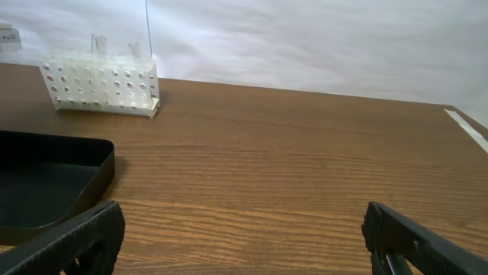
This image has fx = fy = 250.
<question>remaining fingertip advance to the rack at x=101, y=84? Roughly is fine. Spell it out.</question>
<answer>thirty-four centimetres</answer>
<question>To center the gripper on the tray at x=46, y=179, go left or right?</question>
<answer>left</answer>
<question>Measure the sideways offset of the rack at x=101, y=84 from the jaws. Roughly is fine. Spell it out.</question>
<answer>left twenty-five centimetres</answer>
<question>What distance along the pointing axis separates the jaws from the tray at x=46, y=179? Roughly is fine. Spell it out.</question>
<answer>seventeen centimetres</answer>
